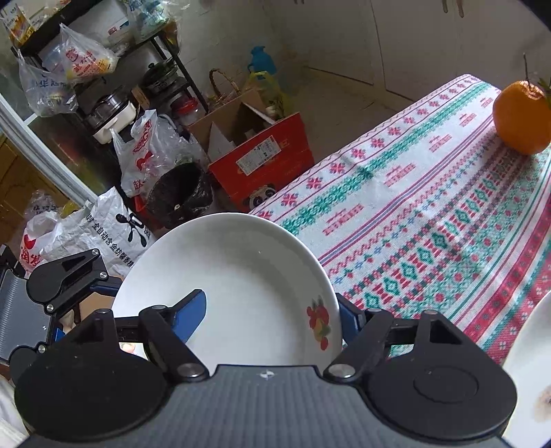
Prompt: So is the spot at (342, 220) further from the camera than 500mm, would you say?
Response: No.

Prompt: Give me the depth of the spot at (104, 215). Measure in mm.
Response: It's 639mm away.

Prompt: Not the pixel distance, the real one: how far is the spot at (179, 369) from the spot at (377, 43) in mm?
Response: Approximately 1269mm.

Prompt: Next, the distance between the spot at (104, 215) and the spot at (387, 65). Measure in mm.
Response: Looks like 1263mm.

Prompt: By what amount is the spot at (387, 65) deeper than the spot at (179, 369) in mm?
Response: Looks like 822mm.

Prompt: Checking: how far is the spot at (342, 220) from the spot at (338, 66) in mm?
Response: That's roughly 1366mm.

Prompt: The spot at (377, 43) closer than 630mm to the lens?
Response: No.

